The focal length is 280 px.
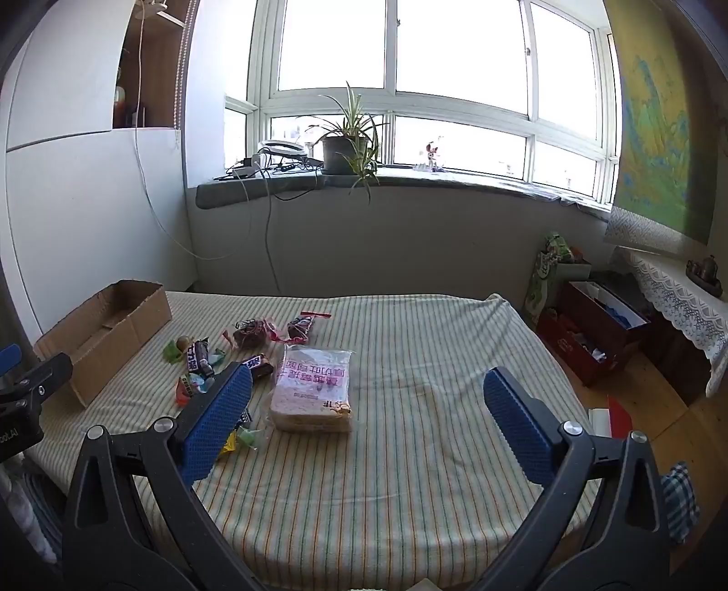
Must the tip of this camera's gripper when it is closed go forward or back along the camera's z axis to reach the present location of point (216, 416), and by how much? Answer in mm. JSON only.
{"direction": "back", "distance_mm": 56}

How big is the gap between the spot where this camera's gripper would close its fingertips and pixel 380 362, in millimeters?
225

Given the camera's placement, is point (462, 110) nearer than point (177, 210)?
No

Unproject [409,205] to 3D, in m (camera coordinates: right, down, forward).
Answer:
(0.124, -0.229, 0.757)

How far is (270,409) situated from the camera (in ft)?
0.775

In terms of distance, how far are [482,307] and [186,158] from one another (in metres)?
0.908

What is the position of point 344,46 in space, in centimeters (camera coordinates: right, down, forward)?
(-11.4, -131.6, 110.8)

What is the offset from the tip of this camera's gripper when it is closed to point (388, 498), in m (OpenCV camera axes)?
(0.018, 0.138, 0.054)

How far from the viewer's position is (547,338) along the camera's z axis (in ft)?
2.517

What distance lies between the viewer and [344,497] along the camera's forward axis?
0.183 metres

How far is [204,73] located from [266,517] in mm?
1139

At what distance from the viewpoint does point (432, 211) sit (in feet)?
2.511

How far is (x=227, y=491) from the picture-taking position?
17.4 centimetres

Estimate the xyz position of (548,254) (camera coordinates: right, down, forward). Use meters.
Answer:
(0.597, -0.106, 0.772)

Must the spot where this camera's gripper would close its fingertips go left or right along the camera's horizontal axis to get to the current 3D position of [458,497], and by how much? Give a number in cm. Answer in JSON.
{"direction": "right", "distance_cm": 7.8}

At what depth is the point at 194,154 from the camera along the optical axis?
72.4cm

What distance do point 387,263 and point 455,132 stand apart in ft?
3.404

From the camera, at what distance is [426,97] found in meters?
1.234

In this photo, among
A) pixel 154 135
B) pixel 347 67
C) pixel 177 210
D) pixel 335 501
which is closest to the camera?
pixel 335 501

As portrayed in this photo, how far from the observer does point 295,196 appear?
73.5cm

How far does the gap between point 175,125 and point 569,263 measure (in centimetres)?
130.7

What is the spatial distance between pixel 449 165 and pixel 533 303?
933 millimetres

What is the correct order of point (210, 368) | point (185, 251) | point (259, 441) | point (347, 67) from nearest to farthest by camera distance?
1. point (259, 441)
2. point (210, 368)
3. point (185, 251)
4. point (347, 67)

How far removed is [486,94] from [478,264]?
1.173 m

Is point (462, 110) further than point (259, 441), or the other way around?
point (462, 110)

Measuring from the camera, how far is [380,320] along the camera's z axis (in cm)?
43.0

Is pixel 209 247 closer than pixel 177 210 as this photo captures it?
No
